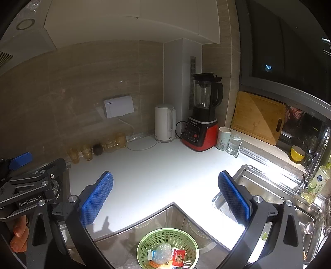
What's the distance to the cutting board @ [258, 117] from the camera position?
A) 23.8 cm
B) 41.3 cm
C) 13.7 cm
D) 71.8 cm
D)
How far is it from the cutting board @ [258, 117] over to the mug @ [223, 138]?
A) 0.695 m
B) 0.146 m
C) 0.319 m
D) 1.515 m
C)
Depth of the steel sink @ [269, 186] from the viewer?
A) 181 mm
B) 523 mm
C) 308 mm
B)
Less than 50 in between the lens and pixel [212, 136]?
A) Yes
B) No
A)
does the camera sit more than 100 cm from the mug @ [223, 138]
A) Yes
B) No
B)
